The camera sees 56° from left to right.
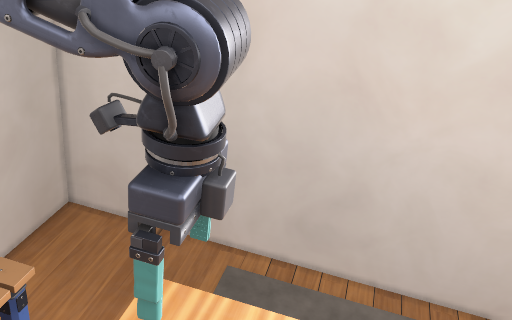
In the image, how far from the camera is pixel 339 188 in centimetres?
214.8

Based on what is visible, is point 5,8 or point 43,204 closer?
point 5,8

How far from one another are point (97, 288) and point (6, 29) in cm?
114.0

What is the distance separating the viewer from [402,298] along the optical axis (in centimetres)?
229.4

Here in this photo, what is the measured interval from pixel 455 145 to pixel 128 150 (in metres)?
1.495

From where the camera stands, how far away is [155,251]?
14.79 inches

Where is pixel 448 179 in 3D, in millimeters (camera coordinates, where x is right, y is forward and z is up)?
(797, 1991, -81)

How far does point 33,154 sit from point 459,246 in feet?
6.501

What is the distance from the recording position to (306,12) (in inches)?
72.59

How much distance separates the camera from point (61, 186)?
8.321 feet

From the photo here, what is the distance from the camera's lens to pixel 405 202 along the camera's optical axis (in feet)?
6.860

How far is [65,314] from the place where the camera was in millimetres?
1975

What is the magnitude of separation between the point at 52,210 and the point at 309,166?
1371 millimetres

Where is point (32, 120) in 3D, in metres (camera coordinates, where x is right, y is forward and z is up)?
(-1.014, 2.182, 0.179)

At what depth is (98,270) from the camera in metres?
2.213

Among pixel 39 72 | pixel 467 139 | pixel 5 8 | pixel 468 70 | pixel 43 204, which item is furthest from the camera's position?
pixel 43 204

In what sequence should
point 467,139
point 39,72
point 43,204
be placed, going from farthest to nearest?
point 43,204 > point 39,72 > point 467,139

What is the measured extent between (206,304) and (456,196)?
1311mm

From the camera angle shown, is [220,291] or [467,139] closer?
[467,139]

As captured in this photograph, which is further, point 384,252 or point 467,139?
point 384,252

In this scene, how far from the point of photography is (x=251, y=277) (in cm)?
227.7

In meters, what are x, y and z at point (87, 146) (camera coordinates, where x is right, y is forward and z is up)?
(-0.851, 2.430, 0.068)

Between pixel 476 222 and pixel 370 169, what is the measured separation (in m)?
0.499
